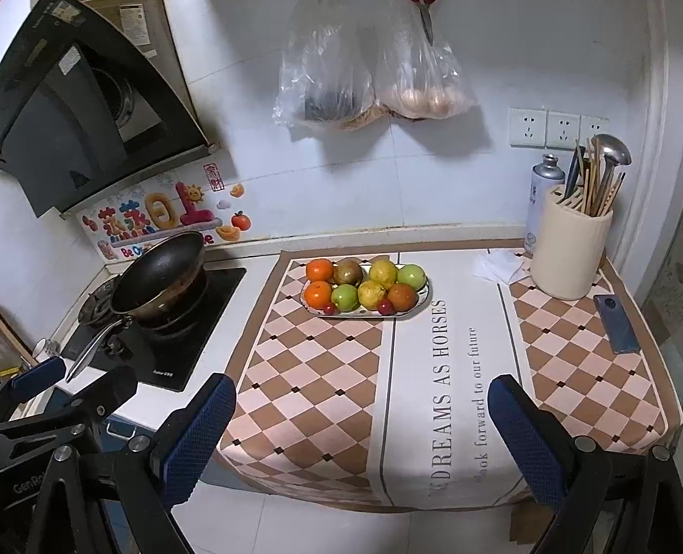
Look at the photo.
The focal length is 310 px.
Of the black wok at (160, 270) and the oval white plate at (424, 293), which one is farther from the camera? The black wok is the more distant one.
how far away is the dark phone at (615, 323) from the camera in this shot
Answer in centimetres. I'd say 45.2 centimetres.
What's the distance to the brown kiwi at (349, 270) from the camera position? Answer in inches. Roughly 26.5 inches from the viewpoint.
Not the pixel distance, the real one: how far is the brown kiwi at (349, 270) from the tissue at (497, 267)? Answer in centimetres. Around 33.7 centimetres, point to point.
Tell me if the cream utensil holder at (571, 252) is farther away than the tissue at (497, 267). No.
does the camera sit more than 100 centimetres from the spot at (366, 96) No.
